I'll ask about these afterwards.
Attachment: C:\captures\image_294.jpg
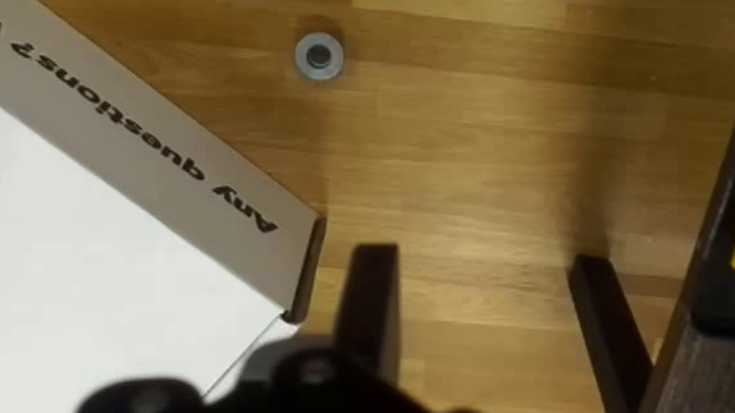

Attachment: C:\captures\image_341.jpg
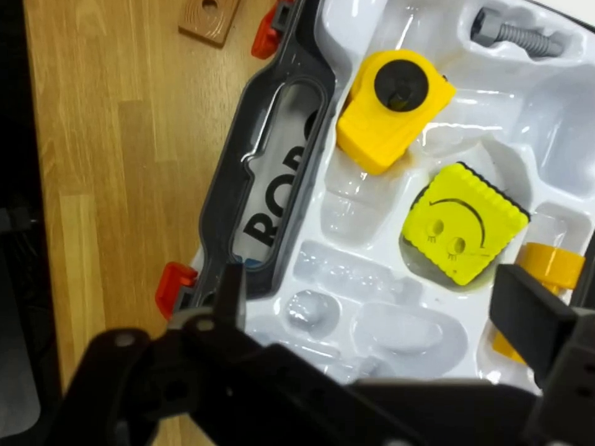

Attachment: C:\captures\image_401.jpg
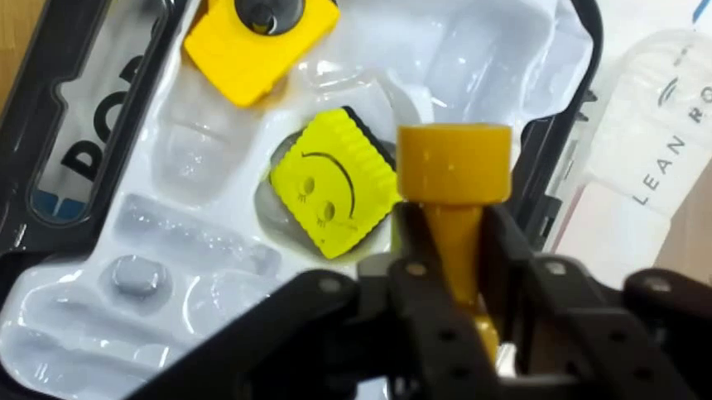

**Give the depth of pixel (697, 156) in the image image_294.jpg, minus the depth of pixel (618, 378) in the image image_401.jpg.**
412 mm

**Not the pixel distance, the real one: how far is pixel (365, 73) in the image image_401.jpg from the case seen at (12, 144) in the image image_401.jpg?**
157 mm

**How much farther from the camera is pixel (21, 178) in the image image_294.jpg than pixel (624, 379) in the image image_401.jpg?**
314 mm

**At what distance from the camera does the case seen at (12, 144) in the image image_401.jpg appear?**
243 mm

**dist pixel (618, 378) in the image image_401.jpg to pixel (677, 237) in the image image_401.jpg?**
376 mm

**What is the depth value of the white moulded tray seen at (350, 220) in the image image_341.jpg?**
258 mm

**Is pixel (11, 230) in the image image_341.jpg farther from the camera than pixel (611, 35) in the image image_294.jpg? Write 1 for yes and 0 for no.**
0

